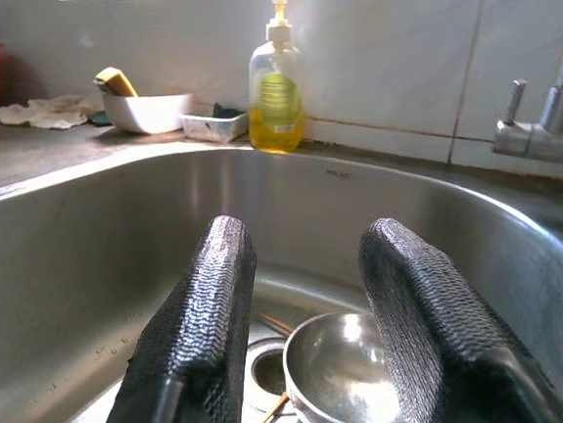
[request] Where in the image can you see a bowl? Not visible? Then just say "can't see it".
[reply] (343, 376)
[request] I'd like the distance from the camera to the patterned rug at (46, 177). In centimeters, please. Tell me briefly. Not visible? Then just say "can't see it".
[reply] can't see it
